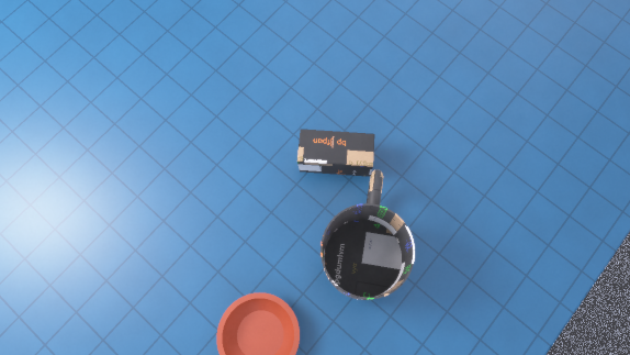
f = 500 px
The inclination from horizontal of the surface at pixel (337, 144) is 0 degrees.
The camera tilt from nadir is 15 degrees.
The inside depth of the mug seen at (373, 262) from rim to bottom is 0.062 meters.
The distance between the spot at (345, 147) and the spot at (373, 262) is 0.103 meters.
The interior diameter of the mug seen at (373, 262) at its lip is 0.069 meters.
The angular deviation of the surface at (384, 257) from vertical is 90 degrees.
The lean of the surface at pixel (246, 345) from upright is 89 degrees.
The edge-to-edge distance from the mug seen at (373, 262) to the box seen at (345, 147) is 0.004 meters.
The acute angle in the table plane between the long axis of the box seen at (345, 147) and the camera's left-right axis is 5 degrees.
